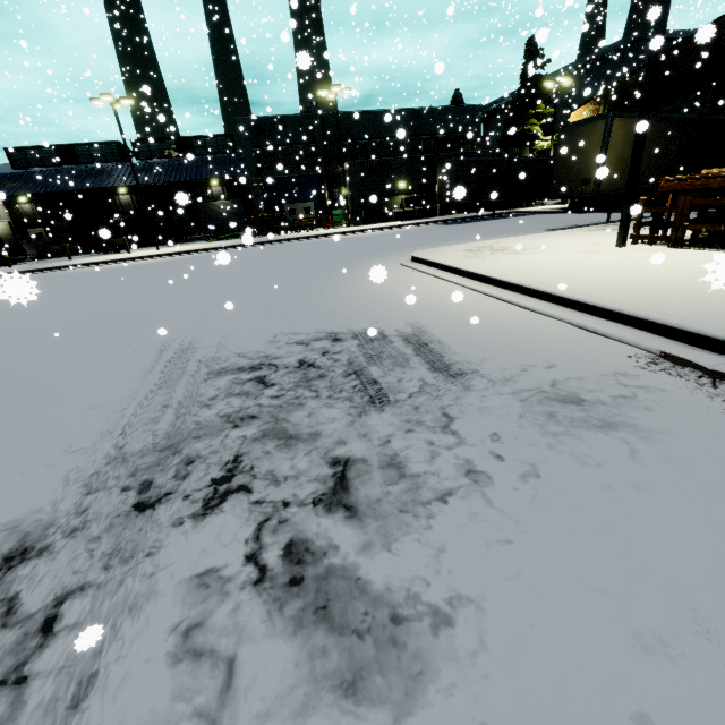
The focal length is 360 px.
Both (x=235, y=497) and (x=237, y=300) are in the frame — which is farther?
(x=237, y=300)

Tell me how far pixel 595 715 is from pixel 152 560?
8.29 feet

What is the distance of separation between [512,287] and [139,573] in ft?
24.3

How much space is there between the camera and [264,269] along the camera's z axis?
14773mm

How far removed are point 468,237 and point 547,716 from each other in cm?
1869

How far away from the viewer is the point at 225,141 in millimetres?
42156

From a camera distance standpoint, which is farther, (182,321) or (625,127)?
(625,127)

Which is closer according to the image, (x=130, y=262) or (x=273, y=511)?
(x=273, y=511)

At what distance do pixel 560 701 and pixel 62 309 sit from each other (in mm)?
13968

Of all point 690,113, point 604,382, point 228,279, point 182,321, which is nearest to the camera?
point 604,382

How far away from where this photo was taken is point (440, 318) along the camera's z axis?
6.54 m

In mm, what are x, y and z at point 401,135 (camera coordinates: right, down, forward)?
(646, -3757, 5996)

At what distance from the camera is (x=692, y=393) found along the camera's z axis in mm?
3582

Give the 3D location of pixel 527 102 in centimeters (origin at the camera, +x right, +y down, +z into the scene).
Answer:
(1546, -2438, 3400)

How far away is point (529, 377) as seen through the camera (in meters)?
4.19

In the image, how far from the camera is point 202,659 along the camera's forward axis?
1.84m

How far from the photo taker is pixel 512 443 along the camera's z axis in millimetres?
3143

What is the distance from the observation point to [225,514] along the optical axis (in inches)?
107

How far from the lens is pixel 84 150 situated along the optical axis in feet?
129

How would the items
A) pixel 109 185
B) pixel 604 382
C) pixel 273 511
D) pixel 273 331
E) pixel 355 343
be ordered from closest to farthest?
1. pixel 273 511
2. pixel 604 382
3. pixel 355 343
4. pixel 273 331
5. pixel 109 185

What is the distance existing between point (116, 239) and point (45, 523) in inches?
1406

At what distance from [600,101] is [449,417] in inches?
1521

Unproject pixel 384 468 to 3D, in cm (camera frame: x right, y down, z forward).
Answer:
(18, 88, 301)
